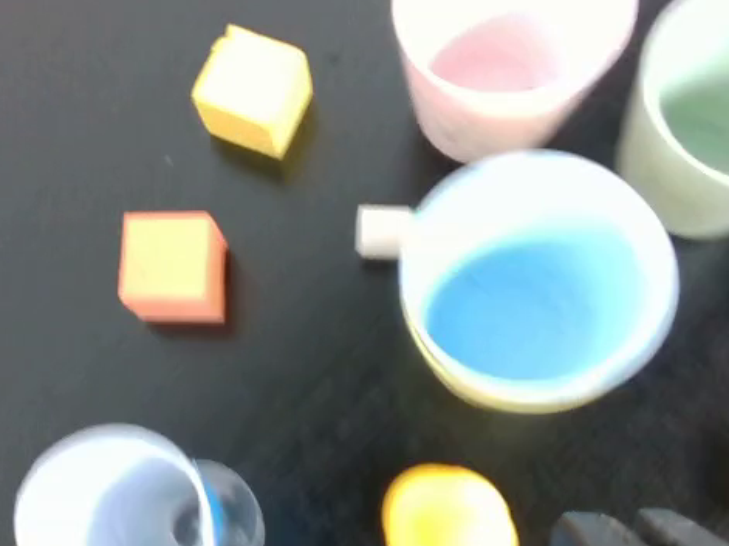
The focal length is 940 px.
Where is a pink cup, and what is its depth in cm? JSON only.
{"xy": [505, 44], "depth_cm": 42.4}
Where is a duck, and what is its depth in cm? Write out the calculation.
Location: (451, 535)
Edges: (384, 535), (516, 531)
Size in pixels = √((516 − 384)² + (535 − 531)²) = 132 px
Physical size ≈ 5.0 cm
Depth = focal length × physical size ÷ size in pixels = 940 × 5.0 ÷ 132 = 35.6 cm
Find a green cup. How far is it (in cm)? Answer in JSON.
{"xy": [709, 178], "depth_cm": 33.4}
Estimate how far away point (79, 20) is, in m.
0.478
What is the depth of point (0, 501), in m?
0.413
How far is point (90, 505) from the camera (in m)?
0.305
